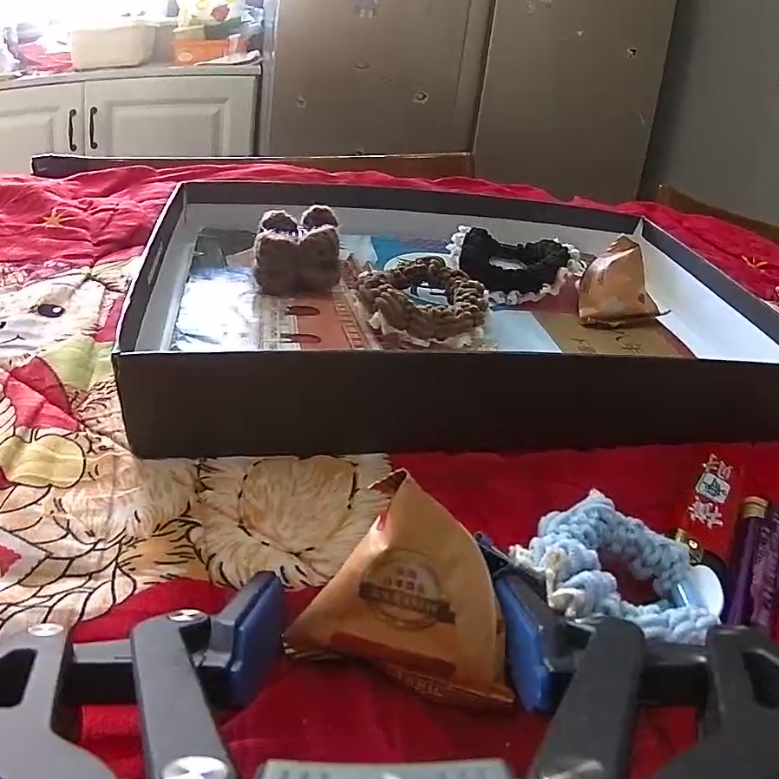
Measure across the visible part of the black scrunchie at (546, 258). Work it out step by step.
Real size ≈ 5.4 cm
Edge pixels: (460, 255), (559, 272)
Size in the image = √((559 − 460)² + (272 − 255)²) = 100 px
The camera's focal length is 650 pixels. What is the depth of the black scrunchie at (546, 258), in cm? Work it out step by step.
Distance from the camera = focal length × real size / size in the image = 650 × 5.4 / 100 = 35.1 cm
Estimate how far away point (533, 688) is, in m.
0.10
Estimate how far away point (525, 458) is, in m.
0.24
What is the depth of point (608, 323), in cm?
32.8
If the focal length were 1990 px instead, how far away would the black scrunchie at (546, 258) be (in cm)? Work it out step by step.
Distance from the camera = focal length × real size / size in the image = 1990 × 5.4 / 100 = 107.5 cm
